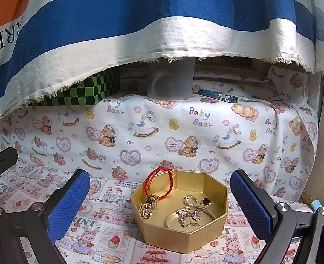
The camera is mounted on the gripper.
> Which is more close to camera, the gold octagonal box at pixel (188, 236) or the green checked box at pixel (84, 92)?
gold octagonal box
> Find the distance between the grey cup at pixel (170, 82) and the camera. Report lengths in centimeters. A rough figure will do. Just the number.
25
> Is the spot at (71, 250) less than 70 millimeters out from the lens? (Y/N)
N
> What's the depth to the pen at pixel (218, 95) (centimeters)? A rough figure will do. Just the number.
27
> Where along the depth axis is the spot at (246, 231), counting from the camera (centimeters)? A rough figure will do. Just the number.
17
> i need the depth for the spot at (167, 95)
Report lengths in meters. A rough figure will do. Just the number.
0.25
